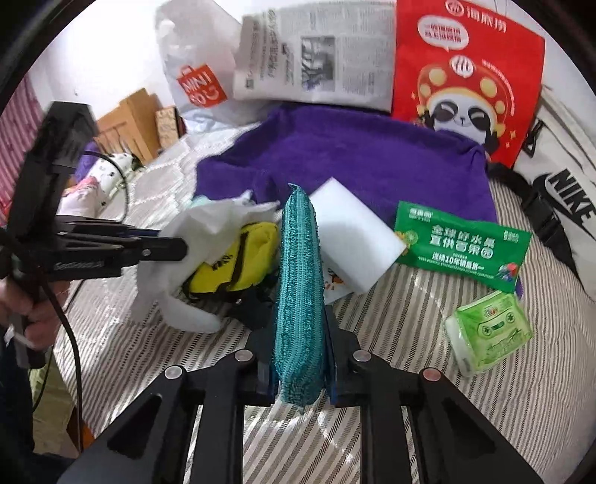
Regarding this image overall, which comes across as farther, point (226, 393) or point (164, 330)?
point (164, 330)

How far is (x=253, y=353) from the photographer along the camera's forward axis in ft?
0.25

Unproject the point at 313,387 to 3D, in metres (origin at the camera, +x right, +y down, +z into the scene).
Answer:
(0.004, 0.046, 0.070)

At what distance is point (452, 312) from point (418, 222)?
8.2 centimetres

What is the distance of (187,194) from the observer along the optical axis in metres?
0.29

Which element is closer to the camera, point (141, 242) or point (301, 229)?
point (301, 229)

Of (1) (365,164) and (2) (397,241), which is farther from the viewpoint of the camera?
(1) (365,164)

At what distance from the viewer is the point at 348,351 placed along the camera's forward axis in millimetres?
79

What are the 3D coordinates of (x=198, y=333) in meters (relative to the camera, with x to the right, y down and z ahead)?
(-0.089, 0.068, 0.172)

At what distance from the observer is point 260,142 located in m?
0.31

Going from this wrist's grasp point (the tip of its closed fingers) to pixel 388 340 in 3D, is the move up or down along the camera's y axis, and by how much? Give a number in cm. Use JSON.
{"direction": "down", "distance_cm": 2.9}

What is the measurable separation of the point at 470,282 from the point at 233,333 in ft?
0.70

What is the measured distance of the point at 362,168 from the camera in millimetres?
270

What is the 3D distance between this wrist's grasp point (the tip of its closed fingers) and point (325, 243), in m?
0.06

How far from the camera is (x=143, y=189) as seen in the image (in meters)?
0.33

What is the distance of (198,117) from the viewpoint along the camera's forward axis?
0.39m

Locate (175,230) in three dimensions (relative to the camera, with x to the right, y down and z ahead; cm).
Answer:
(-10.6, -1.9, 16.8)

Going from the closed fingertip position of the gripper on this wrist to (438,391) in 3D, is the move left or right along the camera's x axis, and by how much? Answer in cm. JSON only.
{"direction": "right", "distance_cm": 4.1}

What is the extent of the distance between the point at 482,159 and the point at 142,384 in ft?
1.56

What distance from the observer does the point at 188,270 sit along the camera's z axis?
171 mm

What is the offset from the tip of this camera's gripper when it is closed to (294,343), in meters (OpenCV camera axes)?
(-0.004, -0.005, -0.055)

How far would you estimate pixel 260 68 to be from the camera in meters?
0.29

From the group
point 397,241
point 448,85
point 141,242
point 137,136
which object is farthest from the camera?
point 137,136

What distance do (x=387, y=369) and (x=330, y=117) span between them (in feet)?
1.22

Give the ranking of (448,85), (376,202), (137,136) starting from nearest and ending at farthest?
1. (376,202)
2. (448,85)
3. (137,136)

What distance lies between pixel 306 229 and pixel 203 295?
0.12m

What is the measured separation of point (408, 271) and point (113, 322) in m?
0.31
